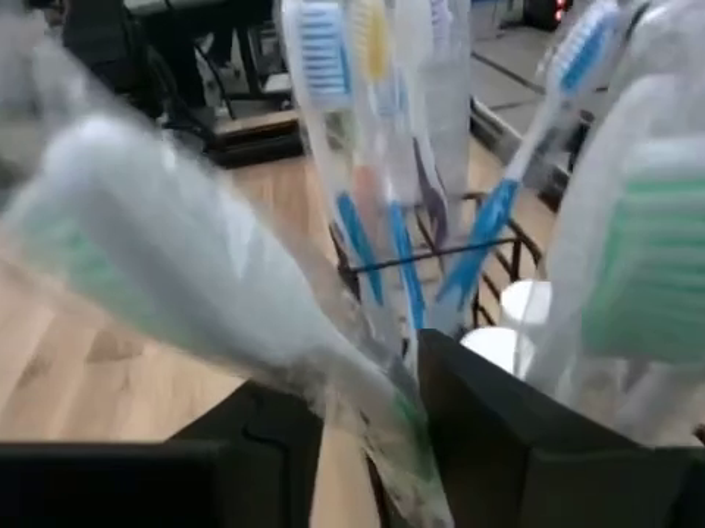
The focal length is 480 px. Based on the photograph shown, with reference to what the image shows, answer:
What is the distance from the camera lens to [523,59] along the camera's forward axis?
3.642 metres

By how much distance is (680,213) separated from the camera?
0.075 m

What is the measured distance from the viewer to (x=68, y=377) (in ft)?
0.975

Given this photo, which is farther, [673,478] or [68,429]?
[68,429]

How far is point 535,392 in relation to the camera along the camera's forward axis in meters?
0.073

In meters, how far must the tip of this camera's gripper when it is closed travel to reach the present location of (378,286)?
0.081

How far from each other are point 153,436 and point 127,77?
0.393 metres

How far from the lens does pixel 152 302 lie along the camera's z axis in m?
0.059

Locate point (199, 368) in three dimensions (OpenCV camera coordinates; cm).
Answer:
(-9.6, 6.6, 29.3)

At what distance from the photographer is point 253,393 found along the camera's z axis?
7.1 centimetres

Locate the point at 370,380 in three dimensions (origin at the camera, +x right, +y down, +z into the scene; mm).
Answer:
(3, 21, 84)

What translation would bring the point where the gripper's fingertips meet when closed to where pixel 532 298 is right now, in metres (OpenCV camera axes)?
(0.052, -0.008, 0.044)

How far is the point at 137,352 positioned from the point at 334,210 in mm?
202

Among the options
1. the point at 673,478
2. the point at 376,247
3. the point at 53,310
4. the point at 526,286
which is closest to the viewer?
the point at 673,478

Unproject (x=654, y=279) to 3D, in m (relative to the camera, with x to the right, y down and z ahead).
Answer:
(0.049, 0.003, 0.080)

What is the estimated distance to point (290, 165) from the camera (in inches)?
20.85

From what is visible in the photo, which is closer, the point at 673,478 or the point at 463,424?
the point at 673,478

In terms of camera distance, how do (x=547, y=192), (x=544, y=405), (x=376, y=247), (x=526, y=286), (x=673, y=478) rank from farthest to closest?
(x=547, y=192)
(x=376, y=247)
(x=526, y=286)
(x=544, y=405)
(x=673, y=478)

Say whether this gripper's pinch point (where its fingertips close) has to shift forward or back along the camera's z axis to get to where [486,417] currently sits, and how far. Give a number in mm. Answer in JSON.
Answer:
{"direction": "back", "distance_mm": 41}

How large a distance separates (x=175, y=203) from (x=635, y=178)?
0.229 ft

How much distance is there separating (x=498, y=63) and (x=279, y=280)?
396.9cm

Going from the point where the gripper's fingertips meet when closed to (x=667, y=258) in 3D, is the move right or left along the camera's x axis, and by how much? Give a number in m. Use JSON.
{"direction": "right", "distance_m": 0.045}

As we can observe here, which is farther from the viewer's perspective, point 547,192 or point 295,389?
point 547,192

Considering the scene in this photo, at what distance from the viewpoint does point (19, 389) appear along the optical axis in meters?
0.293

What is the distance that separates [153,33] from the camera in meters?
0.824
